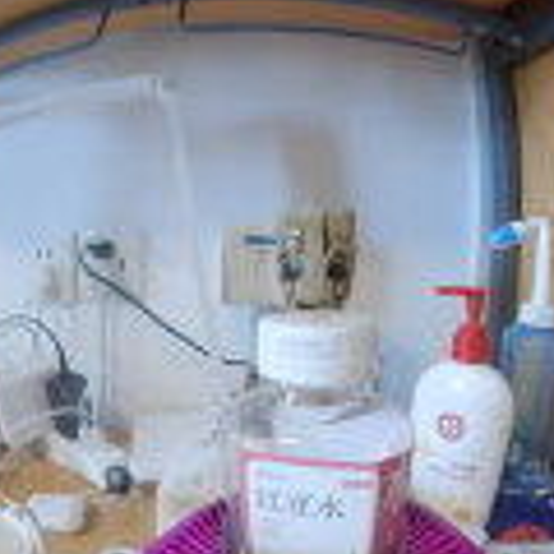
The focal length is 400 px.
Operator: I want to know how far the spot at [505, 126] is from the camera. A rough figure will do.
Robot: About 41 centimeters.
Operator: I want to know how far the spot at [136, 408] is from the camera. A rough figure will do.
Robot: About 46 centimeters.
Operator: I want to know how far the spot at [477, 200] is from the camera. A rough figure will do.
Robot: About 46 centimeters.
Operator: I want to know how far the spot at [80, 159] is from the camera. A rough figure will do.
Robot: About 44 centimeters.
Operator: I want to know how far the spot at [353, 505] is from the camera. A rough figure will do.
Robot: About 9 centimeters.
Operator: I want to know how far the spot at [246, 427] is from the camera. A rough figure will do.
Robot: About 10 centimeters.
